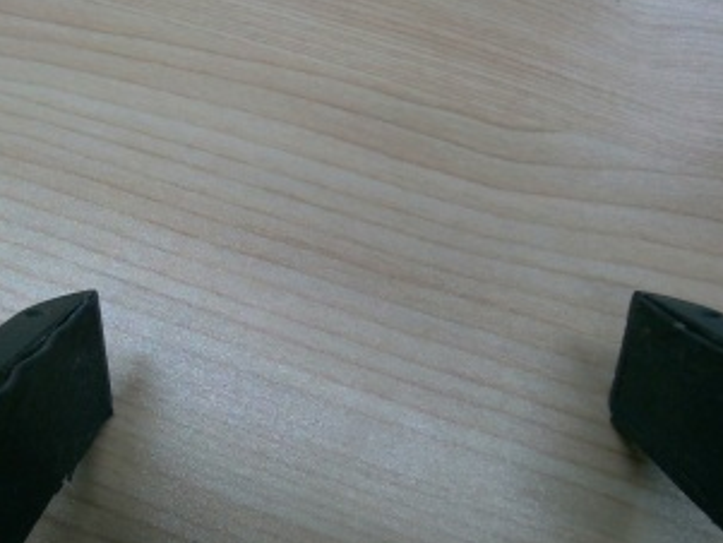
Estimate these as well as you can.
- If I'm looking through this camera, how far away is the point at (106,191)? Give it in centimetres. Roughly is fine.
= 11
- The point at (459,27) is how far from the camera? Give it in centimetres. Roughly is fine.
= 14
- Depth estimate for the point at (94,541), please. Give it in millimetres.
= 81
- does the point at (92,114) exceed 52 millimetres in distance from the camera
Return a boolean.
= True
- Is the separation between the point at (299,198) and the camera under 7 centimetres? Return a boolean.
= False
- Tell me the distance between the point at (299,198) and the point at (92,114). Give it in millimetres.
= 56
